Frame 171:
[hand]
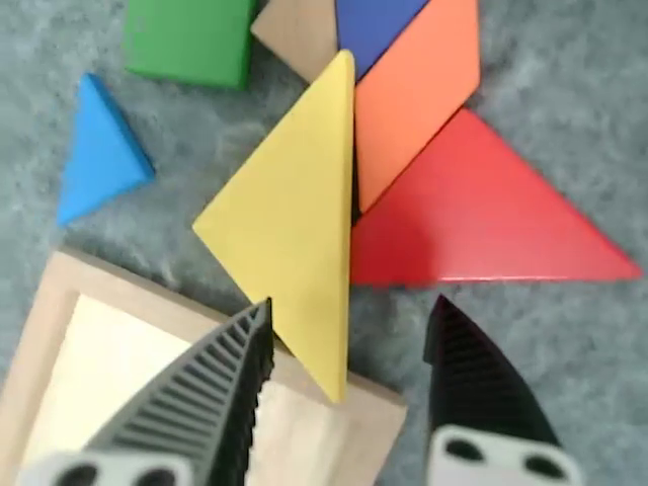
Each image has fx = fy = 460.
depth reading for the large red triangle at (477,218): 5.1 inches
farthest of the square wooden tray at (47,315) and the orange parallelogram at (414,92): The square wooden tray
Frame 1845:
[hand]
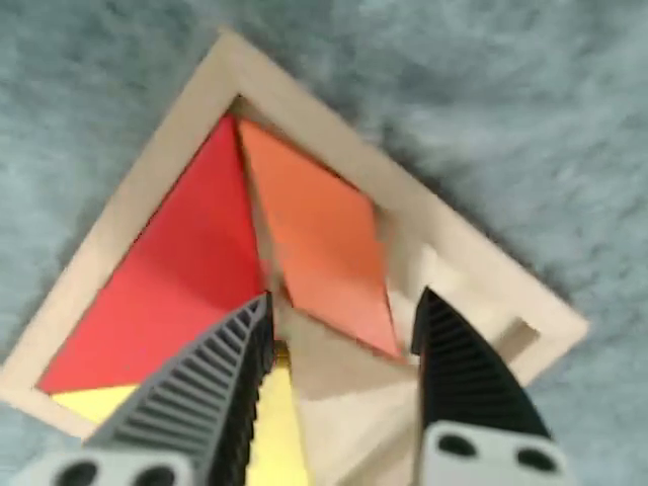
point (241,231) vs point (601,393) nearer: Point (241,231)
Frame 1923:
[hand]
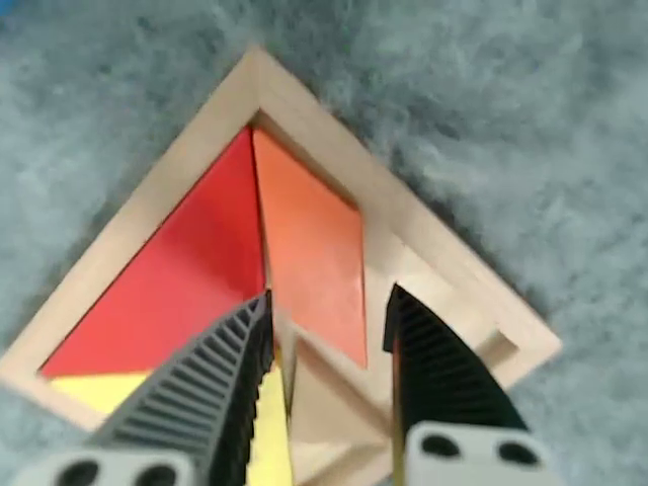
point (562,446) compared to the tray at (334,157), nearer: The tray at (334,157)
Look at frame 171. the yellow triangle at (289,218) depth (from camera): 5.1 inches
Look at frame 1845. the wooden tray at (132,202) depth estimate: 4.5 inches
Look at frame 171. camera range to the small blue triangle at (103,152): 5.5 inches
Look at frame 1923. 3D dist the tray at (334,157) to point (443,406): 2.5 inches
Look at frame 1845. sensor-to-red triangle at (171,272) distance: 4.9 inches
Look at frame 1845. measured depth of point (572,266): 5.1 inches
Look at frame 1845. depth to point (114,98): 4.3 inches
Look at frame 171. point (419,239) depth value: 5.2 inches
